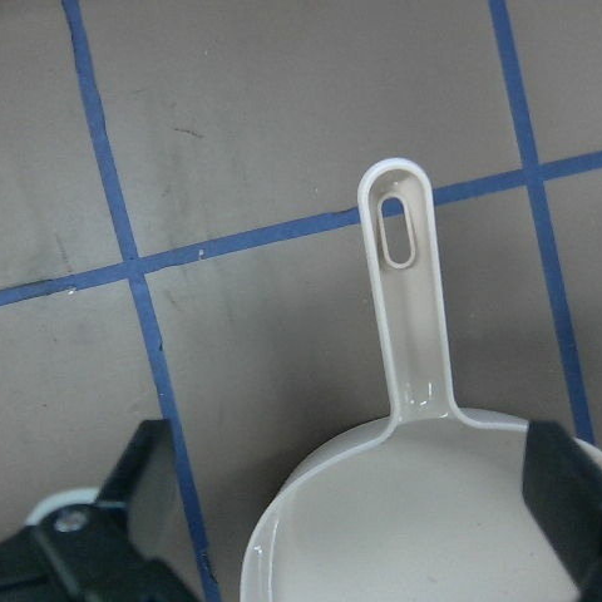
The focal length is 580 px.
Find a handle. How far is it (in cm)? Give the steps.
Location: (406, 287)
Edge pixels: (390, 160), (424, 418)
Apparent size = √((424 - 390)² + (418 - 160)²) = 260 px
Physical size ≈ 15.0 cm
Distance = focal length × physical size / apparent size = 580 × 15.0 / 260 = 33.5 cm
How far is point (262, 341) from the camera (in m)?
0.339
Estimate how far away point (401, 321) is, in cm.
33.6
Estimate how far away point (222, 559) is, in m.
0.344
